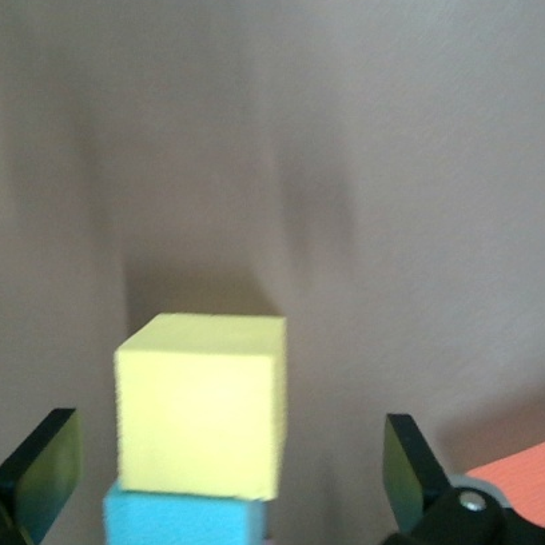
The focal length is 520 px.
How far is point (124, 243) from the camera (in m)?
0.26
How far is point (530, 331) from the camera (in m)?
0.24
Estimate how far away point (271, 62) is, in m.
0.24
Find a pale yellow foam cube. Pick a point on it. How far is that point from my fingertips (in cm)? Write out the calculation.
Where the fingertips would meet: at (233, 440), depth ≈ 16.4 cm
Pale yellow foam cube: at (201, 378), depth ≈ 19.8 cm
Ahead = object depth - fingertip depth = 19.8 - 16.4 = 3.4 cm
Right of the fingertips ≈ -1.5 cm
Down from the fingertips ≈ -1.1 cm
Straight-line distance = sqrt(ahead^2 + right^2 + down^2) = sqrt(3.4^2 + (-1.5)^2 + (-1.1)^2) = 3.9 cm
